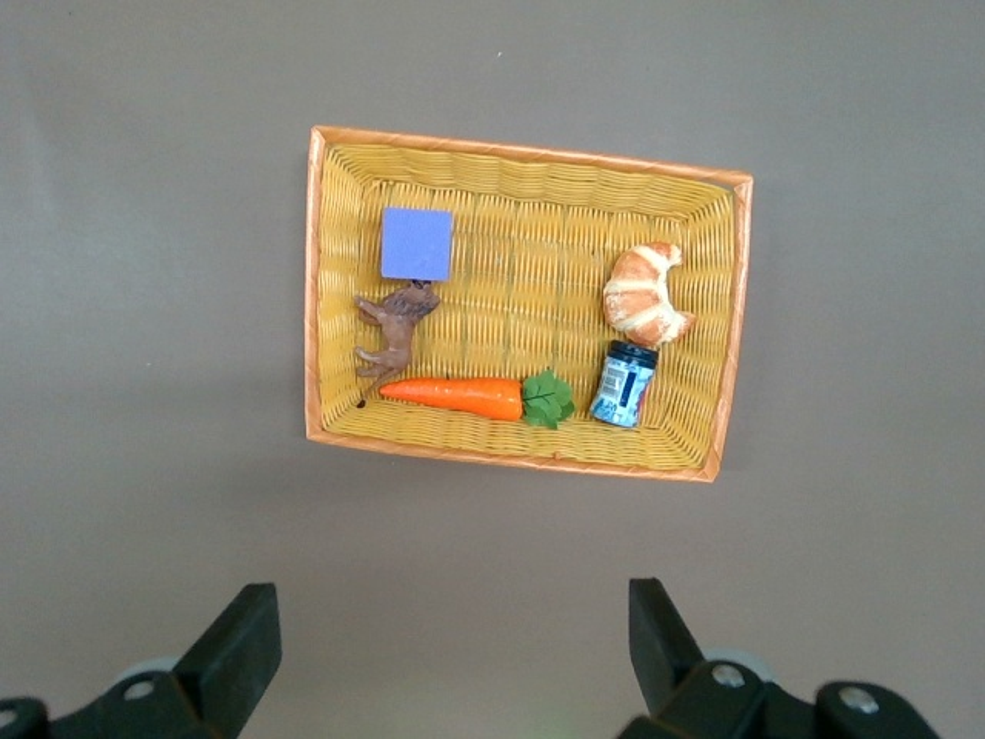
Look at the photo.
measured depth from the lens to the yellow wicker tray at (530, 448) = 0.567 metres
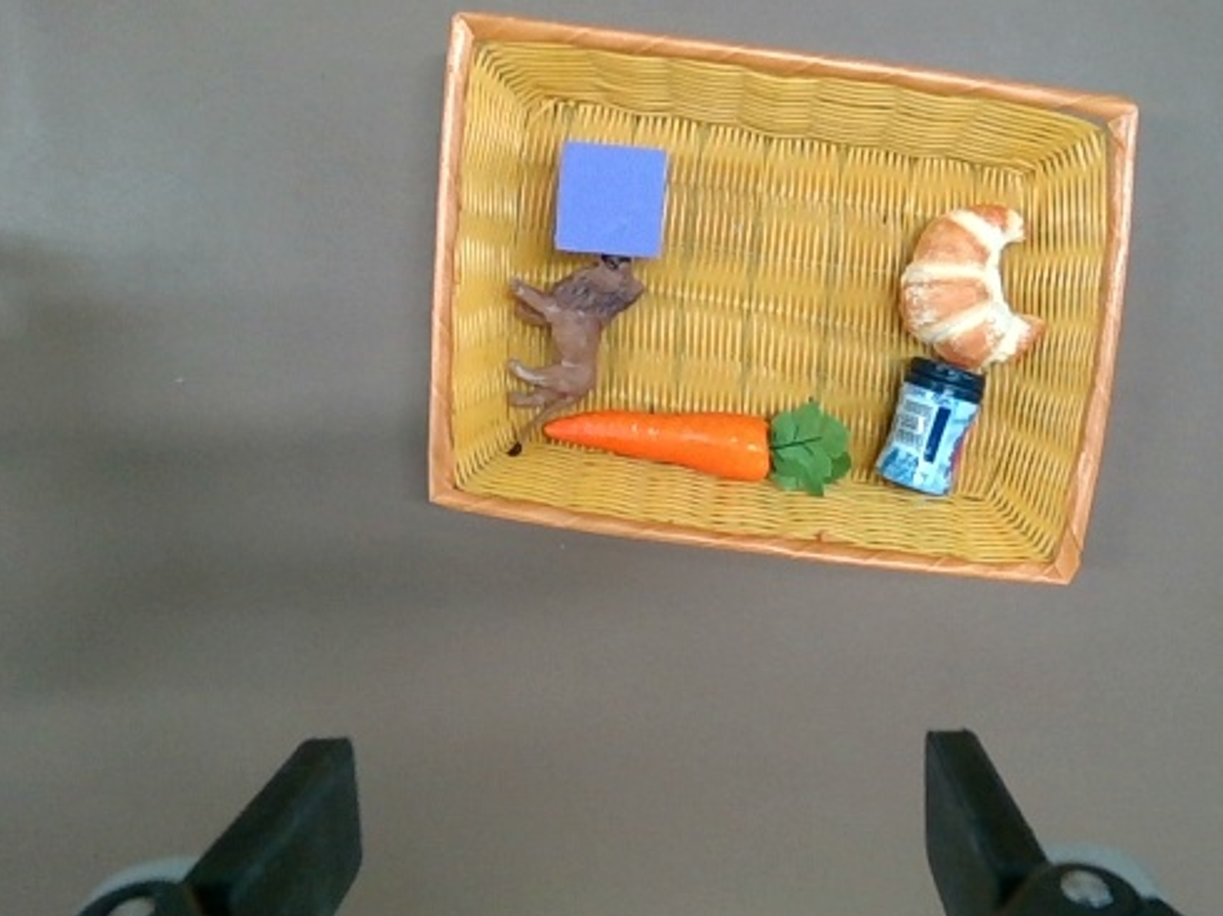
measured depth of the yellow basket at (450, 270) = 0.542 metres
